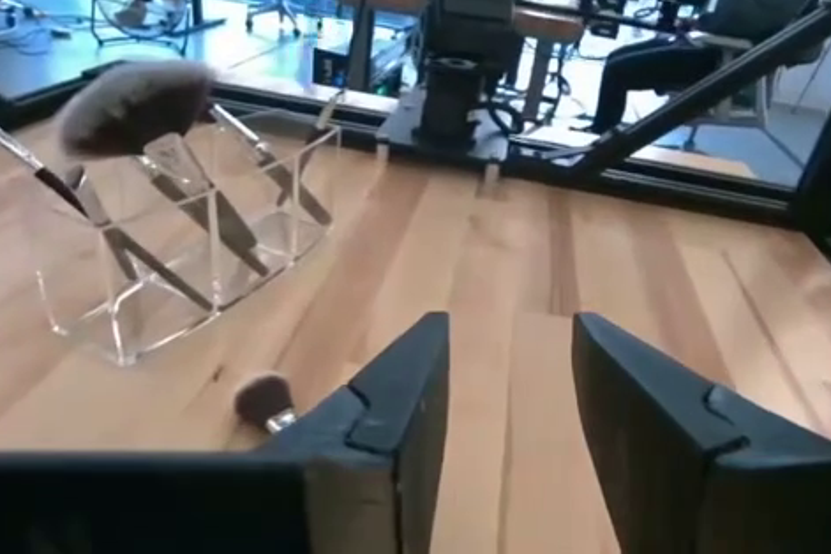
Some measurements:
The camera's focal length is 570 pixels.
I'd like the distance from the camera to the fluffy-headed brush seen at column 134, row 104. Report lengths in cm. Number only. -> 26.2
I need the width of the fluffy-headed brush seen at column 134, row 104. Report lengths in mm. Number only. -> 44
